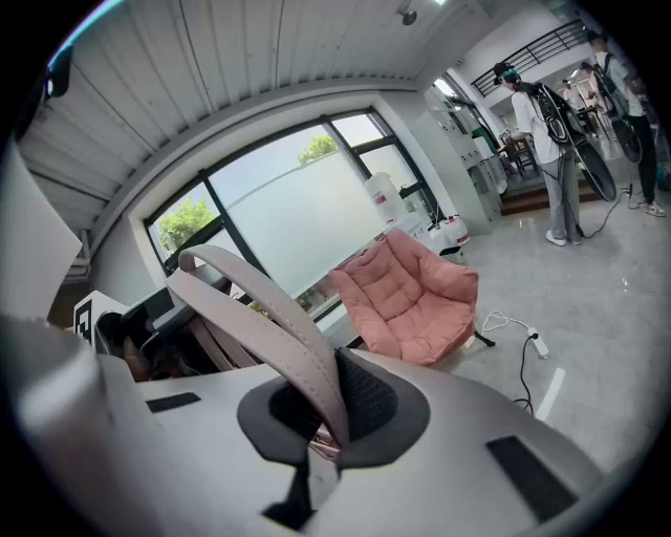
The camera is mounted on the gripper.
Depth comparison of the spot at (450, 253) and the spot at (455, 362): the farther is the spot at (450, 253).
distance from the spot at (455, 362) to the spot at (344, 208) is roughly 191 cm
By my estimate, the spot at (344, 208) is 191 cm from the camera.
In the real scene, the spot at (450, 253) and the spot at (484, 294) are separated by 76 cm, point to point.
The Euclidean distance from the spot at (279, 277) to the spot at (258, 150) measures 161 cm.
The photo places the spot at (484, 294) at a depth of 111 cm.
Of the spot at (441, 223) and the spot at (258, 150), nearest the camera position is the spot at (258, 150).
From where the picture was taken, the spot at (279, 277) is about 172 cm away.
